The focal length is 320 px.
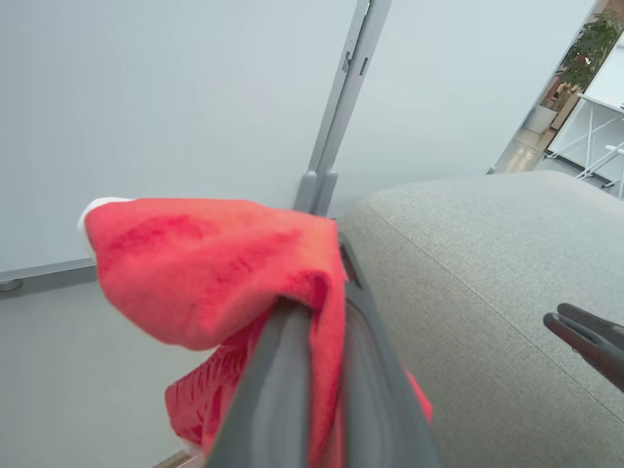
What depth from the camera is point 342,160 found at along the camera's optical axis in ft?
2.580

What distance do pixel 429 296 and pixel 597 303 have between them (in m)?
0.205

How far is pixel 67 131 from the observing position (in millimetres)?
422

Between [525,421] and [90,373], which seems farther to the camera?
[90,373]

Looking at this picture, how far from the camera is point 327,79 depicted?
2.014 ft

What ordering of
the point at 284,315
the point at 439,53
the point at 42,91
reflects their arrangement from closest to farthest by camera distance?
the point at 284,315 < the point at 42,91 < the point at 439,53

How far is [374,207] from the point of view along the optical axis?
0.495 meters

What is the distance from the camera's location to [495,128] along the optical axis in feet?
3.749

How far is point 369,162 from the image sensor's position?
2.799 ft

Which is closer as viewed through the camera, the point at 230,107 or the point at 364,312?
the point at 364,312

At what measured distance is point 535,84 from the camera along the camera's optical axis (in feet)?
3.646

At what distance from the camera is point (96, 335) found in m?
0.530

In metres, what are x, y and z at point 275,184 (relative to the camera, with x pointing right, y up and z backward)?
(-0.082, 0.110, -0.706)

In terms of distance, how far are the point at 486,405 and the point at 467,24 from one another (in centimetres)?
81.9

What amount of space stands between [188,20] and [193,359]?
52.7cm

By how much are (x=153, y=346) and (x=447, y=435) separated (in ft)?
1.531

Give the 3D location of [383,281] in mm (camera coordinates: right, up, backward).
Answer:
(99, -65, -441)

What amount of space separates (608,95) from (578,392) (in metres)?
4.151

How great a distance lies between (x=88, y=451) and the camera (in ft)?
1.338

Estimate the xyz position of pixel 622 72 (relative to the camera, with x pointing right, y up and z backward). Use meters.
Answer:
(3.046, 1.583, -2.874)

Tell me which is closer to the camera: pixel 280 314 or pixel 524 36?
pixel 280 314

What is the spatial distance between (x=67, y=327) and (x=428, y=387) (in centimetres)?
57.0

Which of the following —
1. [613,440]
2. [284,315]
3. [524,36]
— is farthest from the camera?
[524,36]
